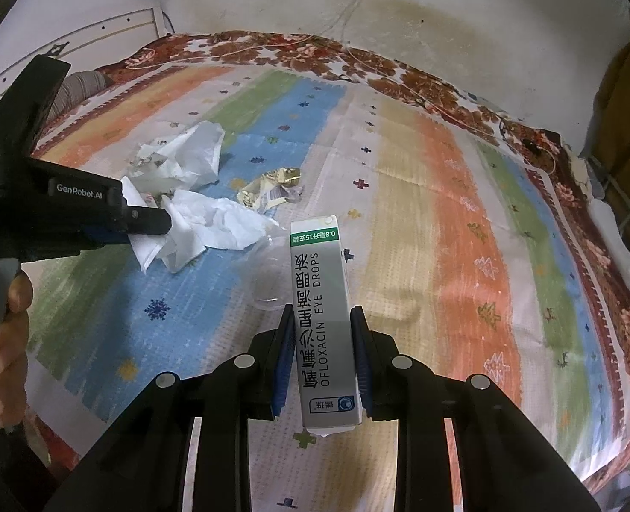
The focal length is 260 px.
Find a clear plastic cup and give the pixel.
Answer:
(269, 278)

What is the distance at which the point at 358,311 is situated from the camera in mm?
111

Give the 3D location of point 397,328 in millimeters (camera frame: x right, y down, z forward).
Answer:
(73, 65, 222)

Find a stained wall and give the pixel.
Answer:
(410,22)

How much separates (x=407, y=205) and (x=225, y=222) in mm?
235

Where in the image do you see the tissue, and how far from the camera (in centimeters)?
(209, 227), 22.3 centimeters

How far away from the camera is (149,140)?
337 mm

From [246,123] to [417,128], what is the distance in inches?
15.14

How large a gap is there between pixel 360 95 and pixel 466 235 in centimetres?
46.9

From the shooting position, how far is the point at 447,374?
199mm

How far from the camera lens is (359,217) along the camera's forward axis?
0.30 meters

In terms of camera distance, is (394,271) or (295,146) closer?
(394,271)

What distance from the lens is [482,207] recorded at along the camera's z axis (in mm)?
382

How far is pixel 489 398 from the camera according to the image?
0.06 meters

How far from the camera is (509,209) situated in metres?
0.41

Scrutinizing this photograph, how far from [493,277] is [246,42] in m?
1.08

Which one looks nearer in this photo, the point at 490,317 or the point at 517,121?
the point at 490,317

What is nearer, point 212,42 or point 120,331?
point 120,331

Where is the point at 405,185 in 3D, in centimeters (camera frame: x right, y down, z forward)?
(13.2, -10.3, 35.9)

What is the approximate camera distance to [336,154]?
371 millimetres
